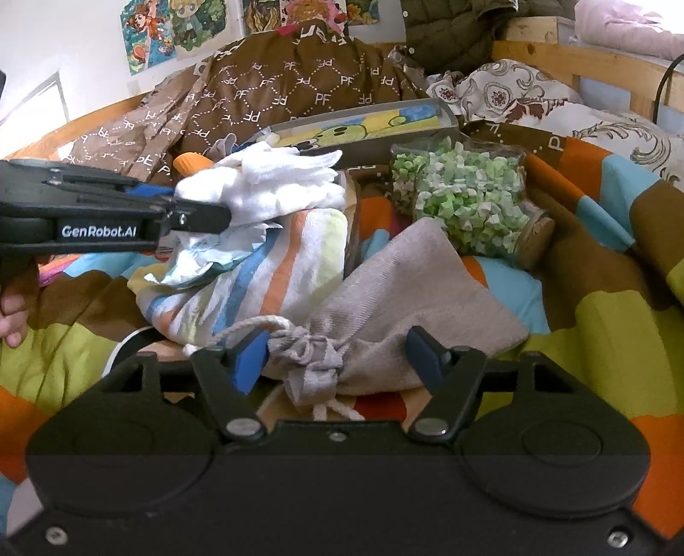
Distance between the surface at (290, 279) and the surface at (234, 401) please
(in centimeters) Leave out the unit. 12.6
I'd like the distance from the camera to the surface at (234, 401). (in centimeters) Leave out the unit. 6.5
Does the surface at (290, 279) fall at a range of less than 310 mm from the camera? yes
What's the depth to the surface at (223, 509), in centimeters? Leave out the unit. 3.5
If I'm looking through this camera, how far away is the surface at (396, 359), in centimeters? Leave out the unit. 13.3
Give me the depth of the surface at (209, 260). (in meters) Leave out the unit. 0.199
